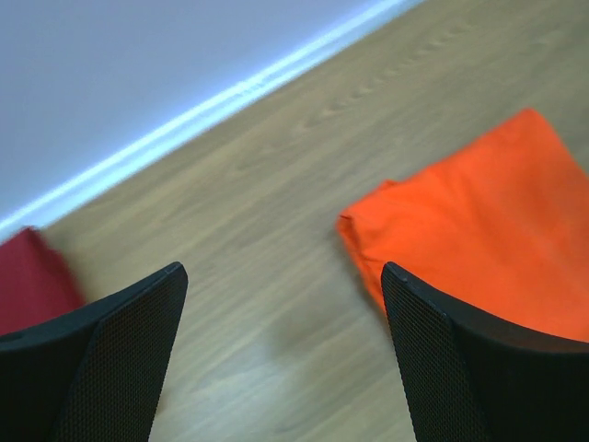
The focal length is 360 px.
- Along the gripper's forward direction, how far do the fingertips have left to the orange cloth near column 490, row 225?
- 0.135 meters.
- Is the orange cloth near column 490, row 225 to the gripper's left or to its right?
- Right.
